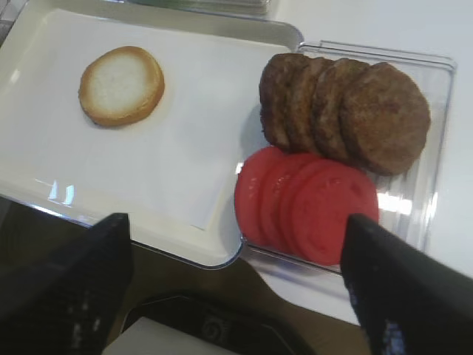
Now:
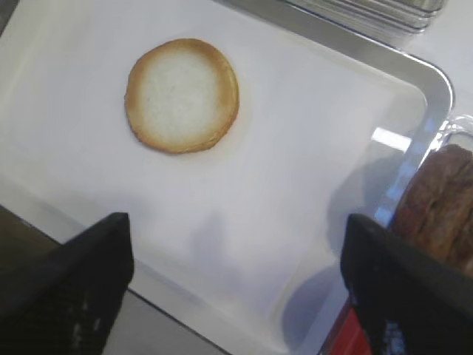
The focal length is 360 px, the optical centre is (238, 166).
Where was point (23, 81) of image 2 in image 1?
[2, 105]
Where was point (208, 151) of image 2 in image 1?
[145, 120]
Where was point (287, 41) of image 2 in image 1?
[193, 38]
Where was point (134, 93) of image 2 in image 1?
[84, 87]
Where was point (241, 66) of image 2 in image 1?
[163, 60]
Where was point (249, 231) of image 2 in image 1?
[182, 169]
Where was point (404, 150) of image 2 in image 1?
hidden
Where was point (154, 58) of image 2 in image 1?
[99, 63]
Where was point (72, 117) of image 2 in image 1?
[40, 121]
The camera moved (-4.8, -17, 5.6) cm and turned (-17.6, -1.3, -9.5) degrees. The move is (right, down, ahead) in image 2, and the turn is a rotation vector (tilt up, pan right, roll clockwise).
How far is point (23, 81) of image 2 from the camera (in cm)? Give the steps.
Match in image 1: (2, 105)
Lens distortion: small
Without the rotation = (2, 105) rotated by (17.6, 1.3, 9.5) degrees = (9, -61)
Disparity in y = -61 - 81 = -142 px
Pixels from centre = -61 - 166 = -227 px
Depth = (focal length × move down - pixels from centre × move ahead) / disparity = (360 × (-17) - (-227) × 5.6) / (-142) = (-6120 - (-1271.2)) / (-142) = -4848.8 / (-142) = 34.1 cm
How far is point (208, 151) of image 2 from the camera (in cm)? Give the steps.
Match in image 1: (145, 120)
Lens distortion: small
Without the rotation = (145, 120) rotated by (17.6, 1.3, 9.5) degrees = (164, -16)
Disparity in y = -16 - 151 = -167 px
Pixels from centre = -16 - 166 = -182 px
Depth = (focal length × move down - pixels from centre × move ahead) / disparity = (360 × (-17) - (-182) × 5.6) / (-167) = (-6120 - (-1019.2)) / (-167) = -5100.8 / (-167) = 30.5 cm
